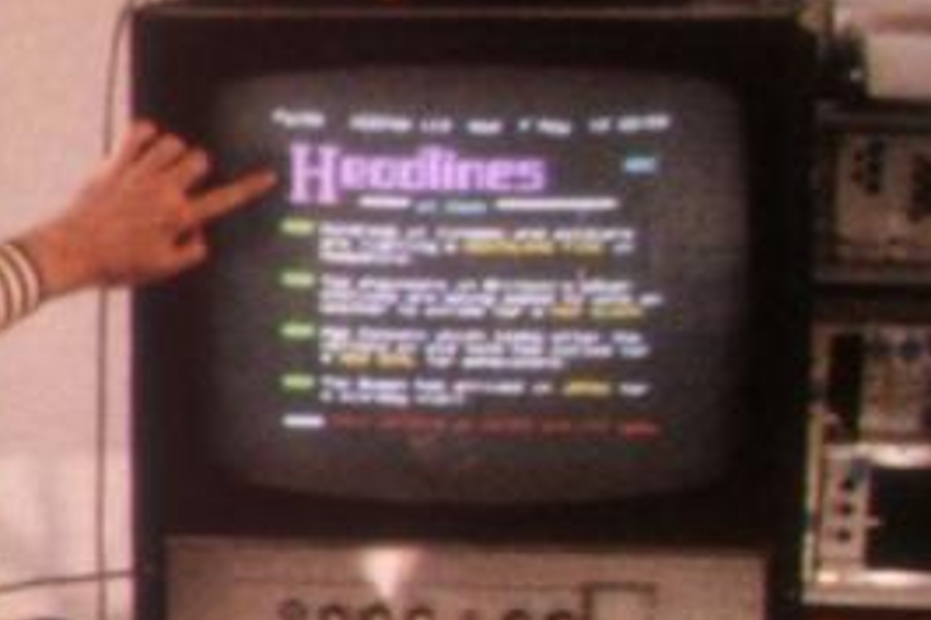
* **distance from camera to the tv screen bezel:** 2.70 metres.
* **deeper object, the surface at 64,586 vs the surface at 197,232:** The surface at 64,586.
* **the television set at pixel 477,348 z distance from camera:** 2.75 metres.
